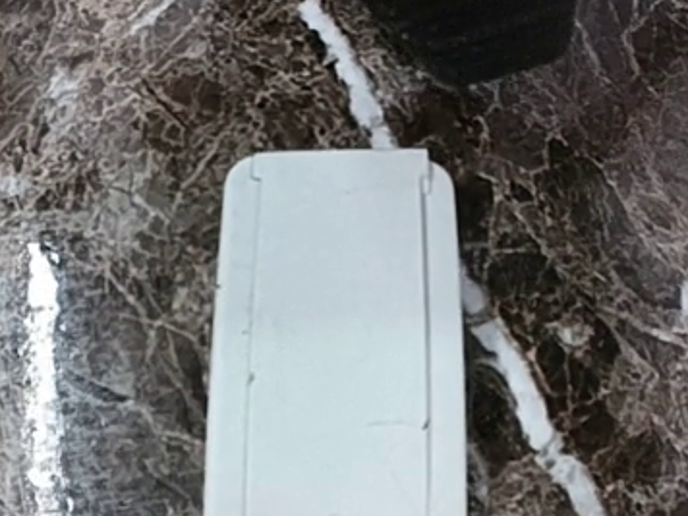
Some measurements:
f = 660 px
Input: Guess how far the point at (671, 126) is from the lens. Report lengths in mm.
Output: About 133 millimeters
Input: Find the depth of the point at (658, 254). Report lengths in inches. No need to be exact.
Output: About 5 inches
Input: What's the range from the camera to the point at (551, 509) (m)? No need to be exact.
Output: About 0.10 meters
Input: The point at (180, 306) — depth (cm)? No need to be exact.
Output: About 11 centimeters
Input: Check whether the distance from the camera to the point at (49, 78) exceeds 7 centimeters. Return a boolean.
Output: True
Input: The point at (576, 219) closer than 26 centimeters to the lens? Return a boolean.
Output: True
